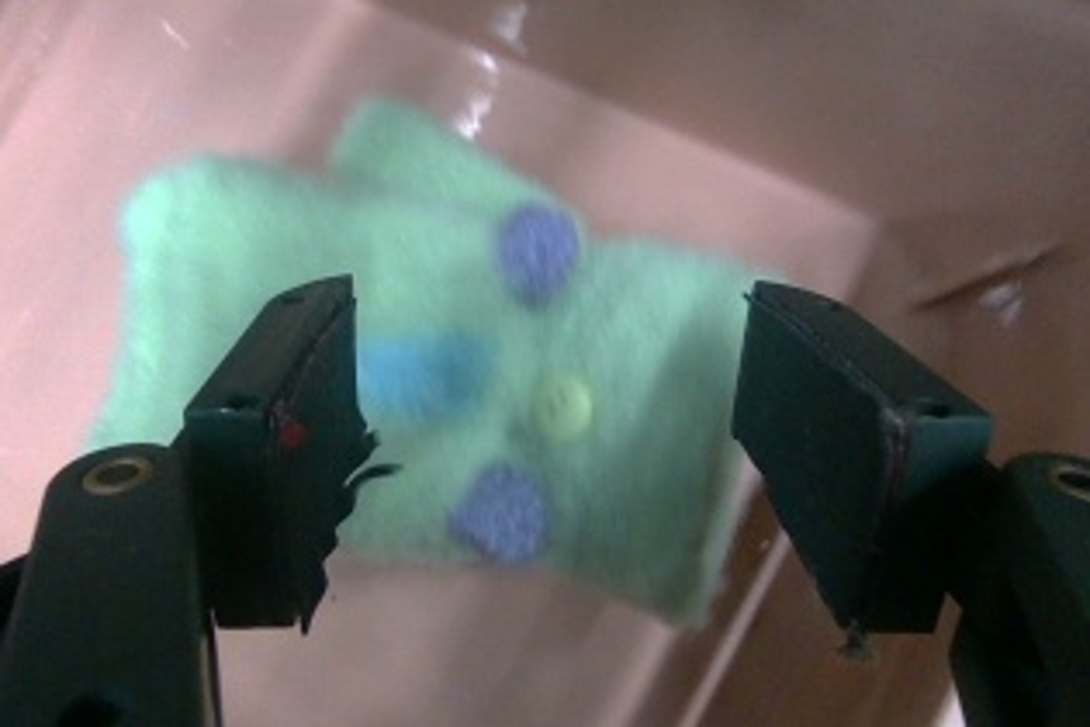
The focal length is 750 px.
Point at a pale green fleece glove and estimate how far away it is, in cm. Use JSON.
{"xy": [441, 295], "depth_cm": 10.9}
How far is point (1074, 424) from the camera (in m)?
0.107
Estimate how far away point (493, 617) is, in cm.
15.5
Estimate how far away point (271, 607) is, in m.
0.073
